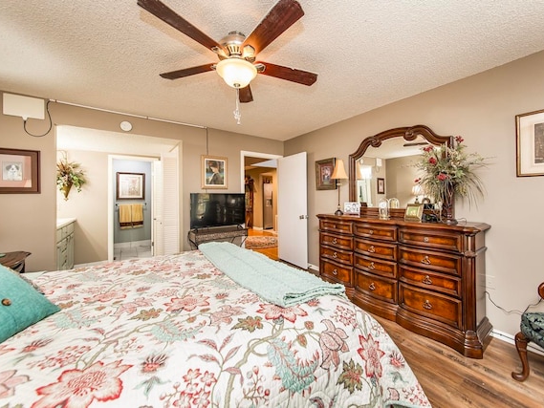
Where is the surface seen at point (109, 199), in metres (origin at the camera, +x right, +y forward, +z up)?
(-3.01, 4.43, 0.09)

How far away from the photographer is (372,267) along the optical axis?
8.26ft

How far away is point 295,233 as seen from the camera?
13.7 feet

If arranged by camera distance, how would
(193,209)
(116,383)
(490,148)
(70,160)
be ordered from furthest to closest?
1. (70,160)
2. (193,209)
3. (490,148)
4. (116,383)

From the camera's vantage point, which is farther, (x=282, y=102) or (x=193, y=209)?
(x=193, y=209)

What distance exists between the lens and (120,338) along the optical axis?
2.89ft

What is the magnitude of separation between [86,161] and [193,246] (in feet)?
9.20

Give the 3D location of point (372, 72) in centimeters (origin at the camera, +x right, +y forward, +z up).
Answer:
(95, 210, 123)

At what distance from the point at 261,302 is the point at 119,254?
505 cm

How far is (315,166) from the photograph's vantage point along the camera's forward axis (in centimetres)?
396

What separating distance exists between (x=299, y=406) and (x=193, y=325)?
49cm

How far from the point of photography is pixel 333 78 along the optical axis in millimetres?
2226

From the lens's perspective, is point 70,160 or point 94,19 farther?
point 70,160

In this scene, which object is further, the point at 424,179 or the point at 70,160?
the point at 70,160

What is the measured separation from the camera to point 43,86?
2.49m

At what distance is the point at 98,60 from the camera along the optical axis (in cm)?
200

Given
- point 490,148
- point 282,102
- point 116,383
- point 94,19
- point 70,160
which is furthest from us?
point 70,160

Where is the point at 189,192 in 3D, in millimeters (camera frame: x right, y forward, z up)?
(-1301, 3748, 183)

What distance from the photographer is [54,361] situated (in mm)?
760

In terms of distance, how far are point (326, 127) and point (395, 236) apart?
2.20 meters

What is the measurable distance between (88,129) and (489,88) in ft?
14.8

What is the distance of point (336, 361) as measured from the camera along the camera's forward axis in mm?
922

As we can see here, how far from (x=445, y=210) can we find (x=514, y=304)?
0.95m
